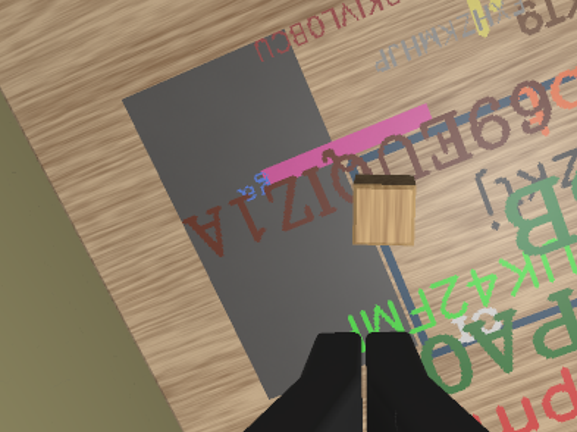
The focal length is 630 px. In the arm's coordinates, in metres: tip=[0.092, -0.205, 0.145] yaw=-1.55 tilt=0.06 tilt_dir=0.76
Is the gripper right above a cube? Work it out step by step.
Cube: pixel (383, 210)
Where the gripper would land: (373, 240)
Gap right in the picture ≈ 0.004 m
Gap up in the picture ≈ 0.011 m
Picture right, in the arm's axes = (cos(yaw), sin(yaw)) = (cos(-1.55), sin(-1.55)) = (0.021, -1.000)
Picture up, in the arm's axes = (-sin(yaw), cos(yaw)) = (1.000, 0.021)
Move = gap right * picture right + gap up * picture up = 0.004 * (0.021, -1.000) + 0.011 * (1.000, 0.021) = (0.011, -0.004) m
Goal = tip + move = (0.092, -0.205) + (0.011, -0.004) = (0.103, -0.209) m
Distance to move = sqrt(0.011^2 + (-0.004)^2) = 0.012 m
Lined up (within 0.02 m)? 0.012 < 0.02, so yes
